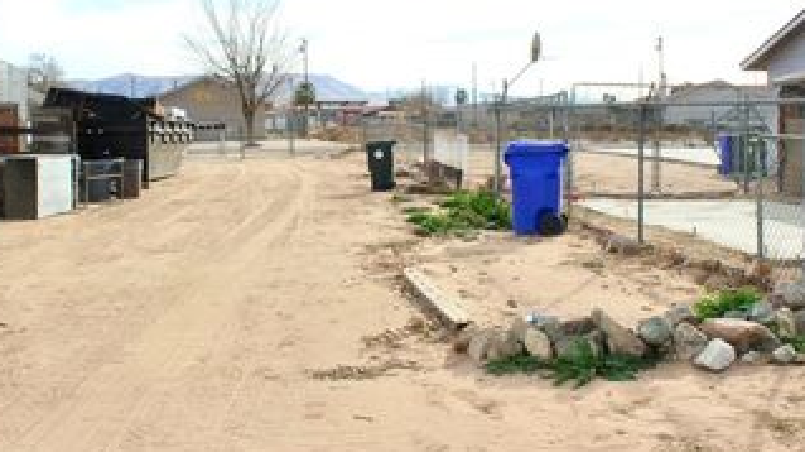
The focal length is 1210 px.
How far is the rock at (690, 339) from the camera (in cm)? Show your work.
Edges: (687, 321), (687, 362)
True span: about 26.5 cm
Span in pixels = 362 - 321 = 41 px
Distance = focal length * true span / span in pixels = 1210 * 26.5 / 41 = 782.1 cm
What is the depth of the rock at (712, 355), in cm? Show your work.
Edges: (725, 340), (702, 369)
True span: about 23.2 cm
Span in pixels = sqrt((725 - 702)^2 + (369 - 340)^2) = 37 px
Distance = focal length * true span / span in pixels = 1210 * 23.2 / 37 = 758.7 cm
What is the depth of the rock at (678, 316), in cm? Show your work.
Edges: (664, 318), (695, 312)
True span: about 20.8 cm
Span in pixels = sqrt((695 - 664)^2 + (318 - 312)^2) = 32 px
Distance = focal length * true span / span in pixels = 1210 * 20.8 / 32 = 786.5 cm
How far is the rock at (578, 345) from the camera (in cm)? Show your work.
Edges: (555, 350), (602, 343)
True span: about 31.1 cm
Span in pixels = sqrt((602 - 555)^2 + (350 - 343)^2) = 48 px
Distance = focal length * true span / span in pixels = 1210 * 31.1 / 48 = 784.0 cm
